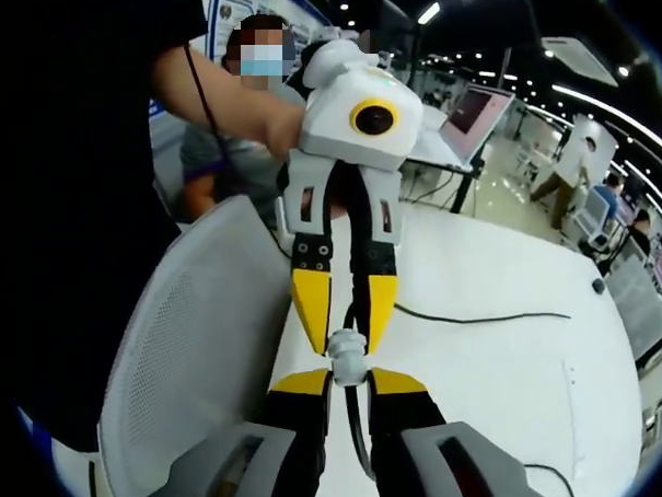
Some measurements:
> Need depth of the white gland @ (347, 359) from the camera. I need it in inches.
4 inches
> Which lies at a shorter distance from the camera: the surface at (511, 160) or the surface at (357, 93)?
(A) the surface at (357, 93)
(B) the surface at (511, 160)
A
> Of the surface at (333, 68) and the surface at (385, 361), which sits deeper in the scene?
(A) the surface at (333, 68)
(B) the surface at (385, 361)
B
